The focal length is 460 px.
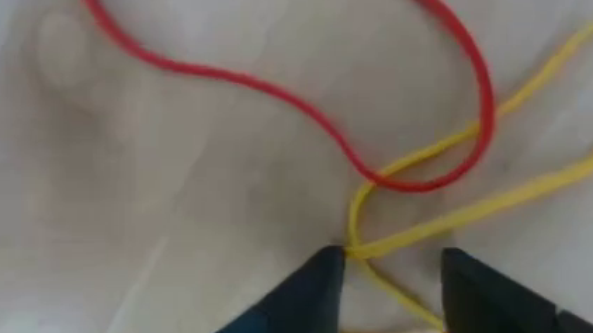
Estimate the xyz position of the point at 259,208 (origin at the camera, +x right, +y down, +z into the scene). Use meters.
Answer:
(-0.007, 0.008, 0.090)

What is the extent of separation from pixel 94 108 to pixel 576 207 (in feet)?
0.304

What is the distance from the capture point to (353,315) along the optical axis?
9.6 cm

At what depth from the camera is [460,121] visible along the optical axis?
82 millimetres

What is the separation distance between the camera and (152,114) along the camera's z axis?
87mm

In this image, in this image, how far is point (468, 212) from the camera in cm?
8.6

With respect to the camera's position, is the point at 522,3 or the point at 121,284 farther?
the point at 121,284

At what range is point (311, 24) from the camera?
3.14 inches

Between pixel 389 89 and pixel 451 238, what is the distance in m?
0.032

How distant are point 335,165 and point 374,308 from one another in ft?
0.108

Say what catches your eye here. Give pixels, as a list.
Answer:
- yellow band (519, 196)
- red band (257, 83)

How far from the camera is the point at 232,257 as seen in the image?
0.094 m

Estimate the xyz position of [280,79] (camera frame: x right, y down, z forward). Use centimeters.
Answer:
(-0.3, -1.5, 8.3)

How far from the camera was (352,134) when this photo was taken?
0.277 ft

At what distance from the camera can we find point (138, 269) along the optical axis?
0.097 metres

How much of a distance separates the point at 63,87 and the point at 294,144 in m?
0.043

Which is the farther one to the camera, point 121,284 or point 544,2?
point 121,284
